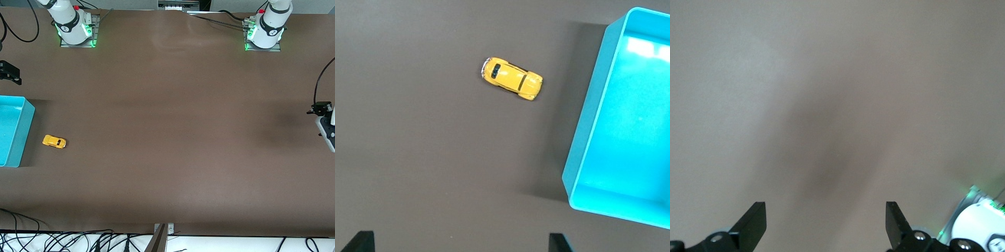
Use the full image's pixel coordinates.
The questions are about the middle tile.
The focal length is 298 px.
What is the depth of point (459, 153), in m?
0.577
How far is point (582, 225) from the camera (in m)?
0.604
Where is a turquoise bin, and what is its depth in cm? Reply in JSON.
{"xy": [584, 142], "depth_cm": 43.8}
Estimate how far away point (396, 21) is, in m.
0.527
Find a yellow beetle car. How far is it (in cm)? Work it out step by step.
Pixel: (512, 79)
Edges: (483, 65), (539, 90)
Size in the image = sqrt((539 - 483)^2 + (90 - 65)^2) = 61 px
Physical size ≈ 11.0 cm
Depth = focal length * physical size / size in the image = 298 * 11.0 / 61 = 53.7 cm
